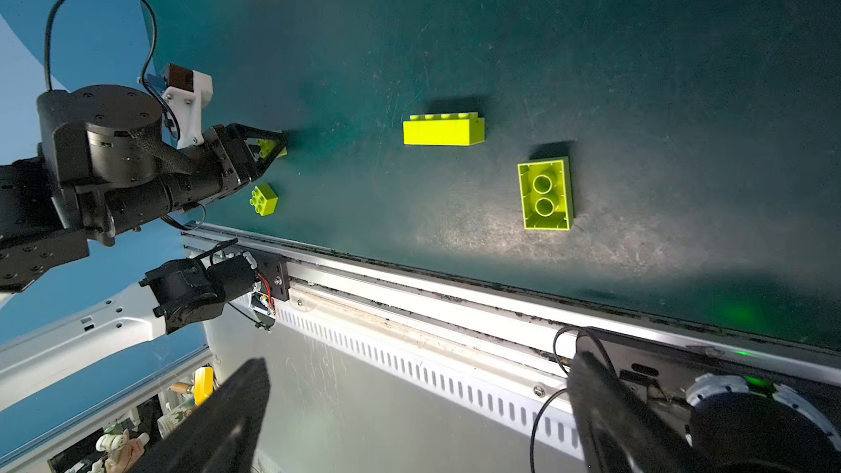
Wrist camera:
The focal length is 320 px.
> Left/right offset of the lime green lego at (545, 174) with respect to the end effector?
right: 0.102 m
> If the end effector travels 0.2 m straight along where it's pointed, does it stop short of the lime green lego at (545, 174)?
no
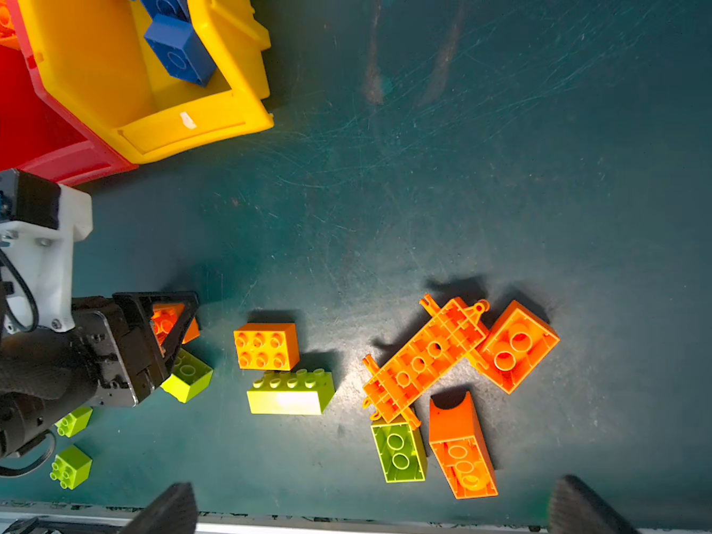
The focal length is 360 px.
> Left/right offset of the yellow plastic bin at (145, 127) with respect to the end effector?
left: 0.144 m
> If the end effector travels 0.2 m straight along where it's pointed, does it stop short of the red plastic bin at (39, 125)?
yes
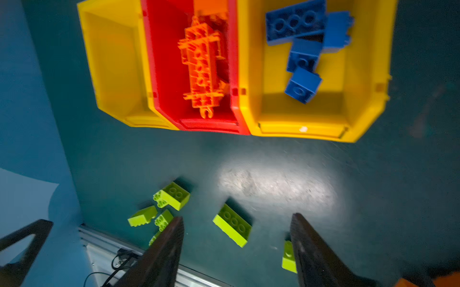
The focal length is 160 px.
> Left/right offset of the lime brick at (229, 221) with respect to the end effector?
left: 0.001 m
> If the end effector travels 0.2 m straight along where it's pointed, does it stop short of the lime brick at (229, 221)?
no
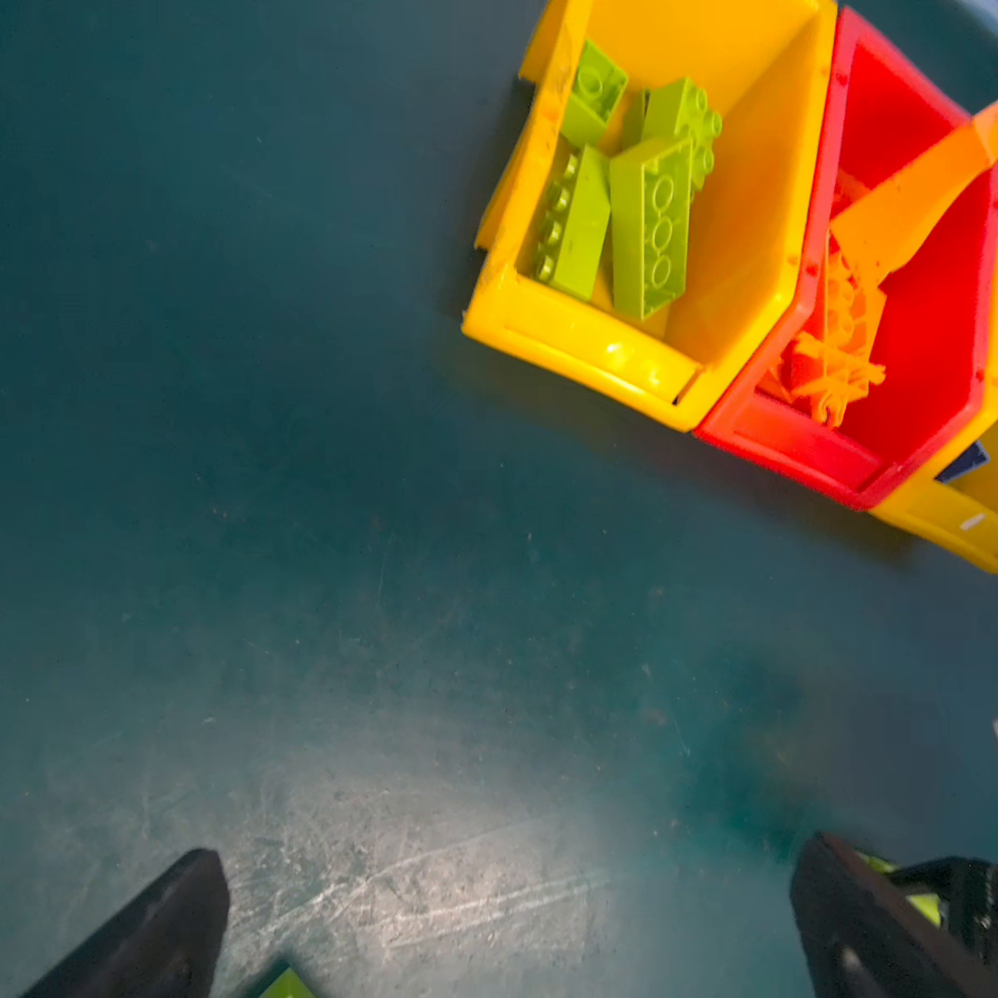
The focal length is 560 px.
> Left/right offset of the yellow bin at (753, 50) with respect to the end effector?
right: 0.123 m
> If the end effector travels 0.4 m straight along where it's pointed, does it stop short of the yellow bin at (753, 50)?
no
